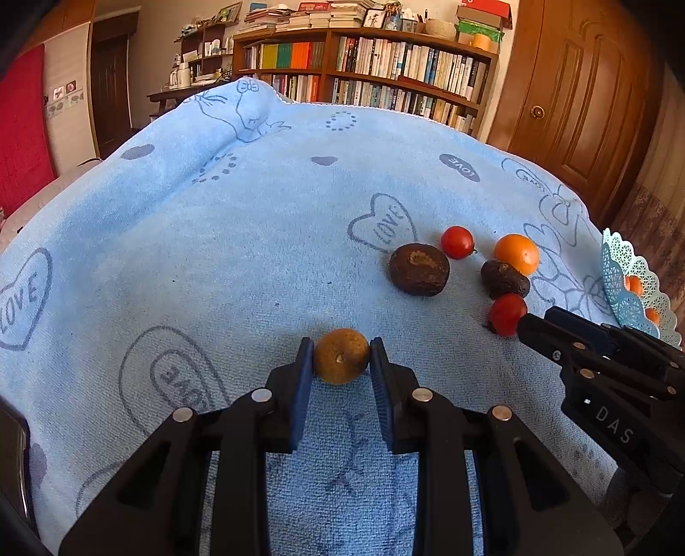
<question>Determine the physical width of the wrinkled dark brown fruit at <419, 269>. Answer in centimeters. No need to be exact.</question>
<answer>4 cm.</answer>
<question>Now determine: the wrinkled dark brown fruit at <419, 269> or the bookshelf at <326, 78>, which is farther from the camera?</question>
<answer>The bookshelf.</answer>
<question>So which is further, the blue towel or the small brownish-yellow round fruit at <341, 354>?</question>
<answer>The blue towel.</answer>
